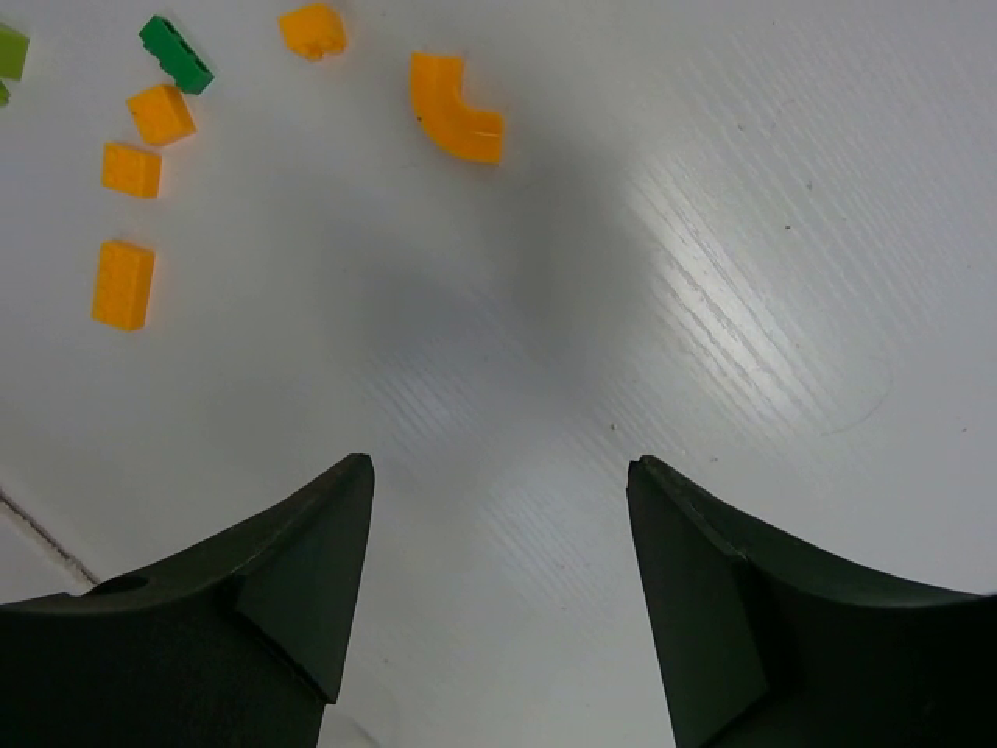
camera frame (x right, y down, z forward): where is the orange square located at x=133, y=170 relative to the fingertip point, in millimetres? -> (-134, -98, 72)
